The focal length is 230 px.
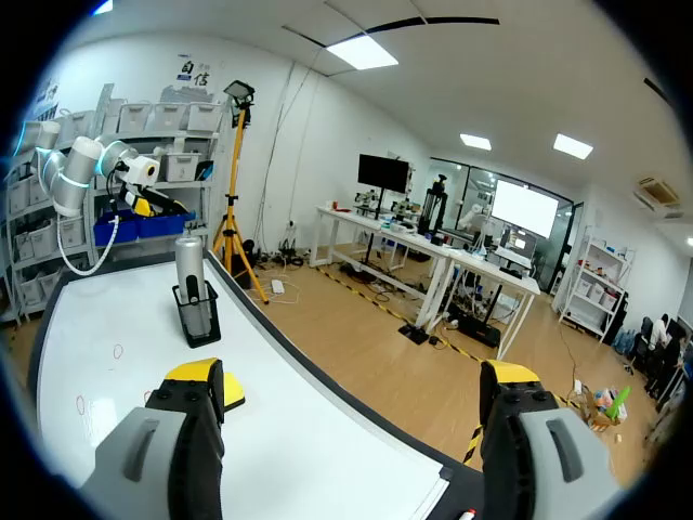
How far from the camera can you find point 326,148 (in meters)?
2.936

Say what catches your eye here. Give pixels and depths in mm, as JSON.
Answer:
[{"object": "eraser", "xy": [233, 395], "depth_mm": 250}, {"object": "probe", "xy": [190, 272], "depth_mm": 309}]

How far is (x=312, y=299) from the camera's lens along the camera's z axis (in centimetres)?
209.2

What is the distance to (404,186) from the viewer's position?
2324mm

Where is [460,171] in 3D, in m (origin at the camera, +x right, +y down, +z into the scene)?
(2.736, -2.354, 4.949)

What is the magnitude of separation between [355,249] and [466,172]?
3.639 meters

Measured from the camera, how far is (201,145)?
1450 millimetres

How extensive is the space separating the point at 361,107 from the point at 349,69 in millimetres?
931

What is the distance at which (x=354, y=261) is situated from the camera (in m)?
2.686

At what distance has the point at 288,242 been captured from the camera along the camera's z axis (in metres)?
3.006

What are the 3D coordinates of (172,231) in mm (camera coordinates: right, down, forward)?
(-1455, -275, 1418)

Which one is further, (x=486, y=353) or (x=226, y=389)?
(x=486, y=353)

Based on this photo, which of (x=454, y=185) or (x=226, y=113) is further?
(x=454, y=185)

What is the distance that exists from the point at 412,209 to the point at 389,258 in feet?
2.808

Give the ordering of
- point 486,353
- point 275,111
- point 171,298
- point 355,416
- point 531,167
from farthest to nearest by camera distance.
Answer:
point 531,167 → point 275,111 → point 486,353 → point 171,298 → point 355,416

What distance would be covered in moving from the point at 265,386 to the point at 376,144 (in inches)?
163.56

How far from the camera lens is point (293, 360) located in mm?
379

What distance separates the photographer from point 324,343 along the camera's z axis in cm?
156.1
